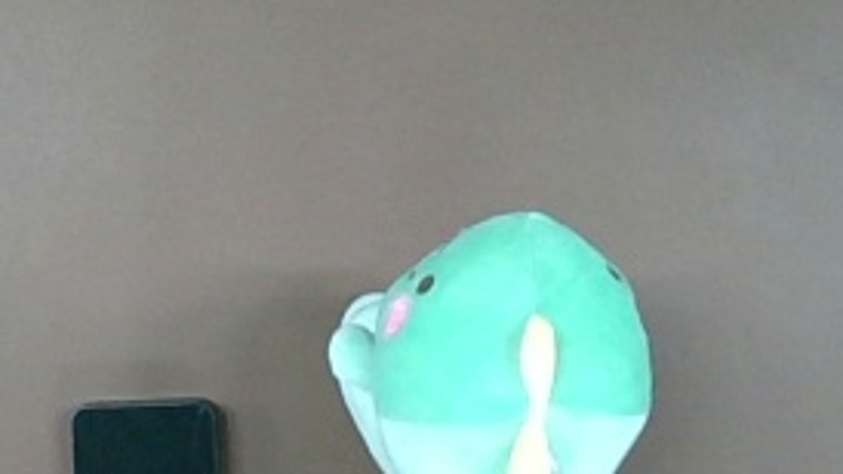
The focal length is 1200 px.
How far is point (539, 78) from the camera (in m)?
0.573
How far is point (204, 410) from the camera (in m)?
0.584
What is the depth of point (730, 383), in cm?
58.5
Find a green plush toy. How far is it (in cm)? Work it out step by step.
Position in the image: (493, 373)
Endpoints: (389, 473), (631, 294)
Apparent size = √((631 − 389)² + (473 − 294)²) = 301 px
True size ≈ 11.2 cm
Distance from the camera = focal length × true size ÷ apparent size = 1200 × 11.2 ÷ 301 = 44.7 cm
